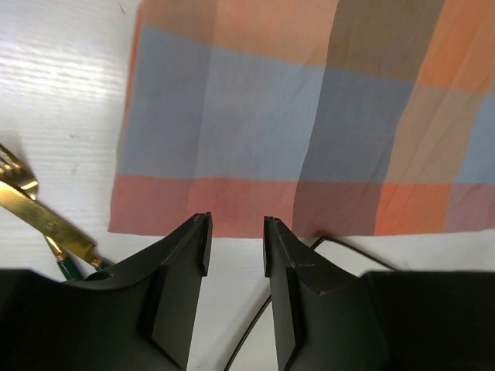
<question>How far forward along the gripper's axis does the cloth at (309,117) sit relative to the gripper's fingertips?</question>
<answer>I'd say 13.4 centimetres.</answer>
<question>Left/right offset of the cloth at (309,117) with respect to the end effector?</question>
<answer>Estimate: 5.9 centimetres right.</answer>
<question>what's the side-to-side gap from the fingers to the fork at (21,178)</question>
<answer>It comes to 16.1 centimetres left.</answer>
<question>Tell me the distance from the camera to the fork at (21,178).</question>
<answer>Its depth is about 22.1 centimetres.</answer>
